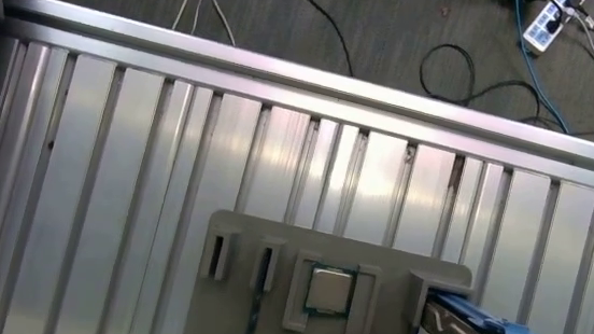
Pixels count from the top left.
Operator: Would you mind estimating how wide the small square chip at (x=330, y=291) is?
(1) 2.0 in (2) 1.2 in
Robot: 2
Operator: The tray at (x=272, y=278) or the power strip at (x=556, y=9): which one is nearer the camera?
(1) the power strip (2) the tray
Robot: 2
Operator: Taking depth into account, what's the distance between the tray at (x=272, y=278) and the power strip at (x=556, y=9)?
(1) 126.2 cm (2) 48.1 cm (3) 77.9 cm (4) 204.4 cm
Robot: 1
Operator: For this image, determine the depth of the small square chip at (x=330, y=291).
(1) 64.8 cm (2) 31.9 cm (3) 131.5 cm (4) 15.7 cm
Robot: 2
